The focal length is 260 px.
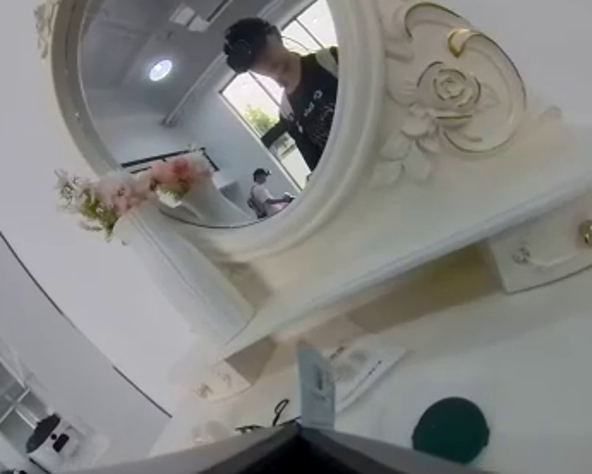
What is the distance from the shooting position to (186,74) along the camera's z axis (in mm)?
3440

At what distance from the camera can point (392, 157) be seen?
0.998 feet

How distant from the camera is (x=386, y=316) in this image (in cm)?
31.3

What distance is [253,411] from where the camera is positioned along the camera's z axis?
12.28 inches

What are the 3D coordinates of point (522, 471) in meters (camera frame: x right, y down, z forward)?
(0.134, 0.125, 0.078)

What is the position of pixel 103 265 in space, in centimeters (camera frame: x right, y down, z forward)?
(-49.1, 4.9, 58.2)

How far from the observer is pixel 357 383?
0.236m

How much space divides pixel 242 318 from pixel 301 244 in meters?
0.140

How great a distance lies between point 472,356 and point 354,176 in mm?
236

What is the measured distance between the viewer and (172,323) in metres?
0.582

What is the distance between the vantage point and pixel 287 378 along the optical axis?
33.5 cm

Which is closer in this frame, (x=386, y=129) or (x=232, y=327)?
(x=386, y=129)

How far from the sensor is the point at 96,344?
2.775 feet

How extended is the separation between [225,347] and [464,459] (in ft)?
1.086

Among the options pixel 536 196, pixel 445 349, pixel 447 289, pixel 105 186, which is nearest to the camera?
pixel 536 196

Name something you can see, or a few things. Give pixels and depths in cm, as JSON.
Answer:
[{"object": "green disc", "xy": [450, 428], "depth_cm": 12.8}]

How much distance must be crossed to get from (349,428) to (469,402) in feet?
0.362

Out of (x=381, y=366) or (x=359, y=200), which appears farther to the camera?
(x=359, y=200)
